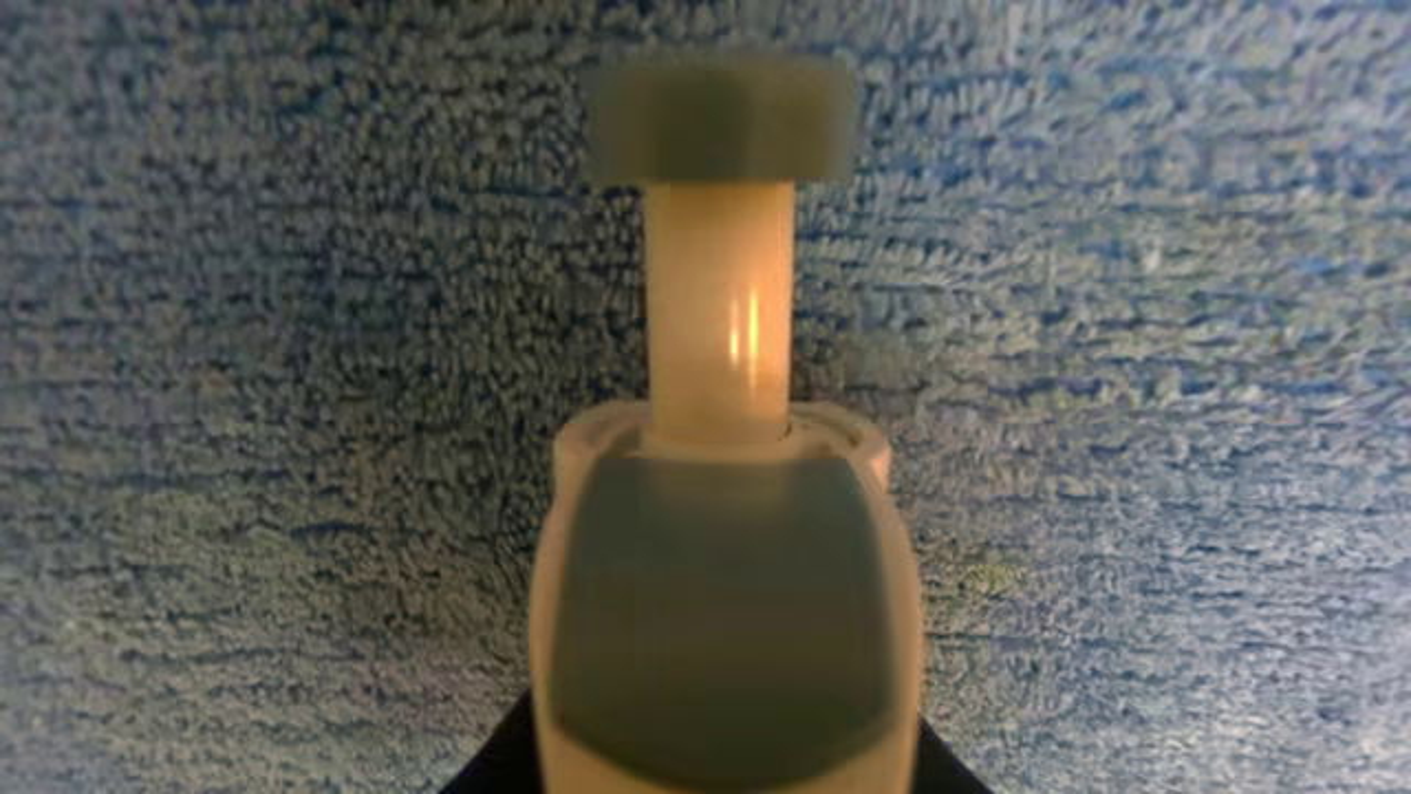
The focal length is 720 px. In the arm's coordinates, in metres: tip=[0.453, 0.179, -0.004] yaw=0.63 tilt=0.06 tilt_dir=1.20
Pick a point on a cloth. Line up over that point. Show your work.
Cloth: pixel (267, 331)
Where the gripper would land: (696, 640)
Error right in the image ~ -0.048 m
Error up in the image ~ 0.046 m
Image right, in the arm's axes = (cos(yaw), sin(yaw)) = (cos(0.63), sin(0.63)) = (0.808, 0.589)
Image up, in the arm's axes = (-sin(yaw), cos(yaw)) = (-0.589, 0.808)
Move = error right * image right + error up * image up = -0.048 * (0.808, 0.589) + 0.046 * (-0.589, 0.808) = (-0.066, 0.009) m
Target = tip + move = (0.453, 0.179) + (-0.066, 0.009) = (0.387, 0.188) m
Length of the move = sqrt((-0.066)**2 + 0.009**2) = 0.067 m
Lined up before the move (within 0.02 m)? 0.067 >= 0.02, so no
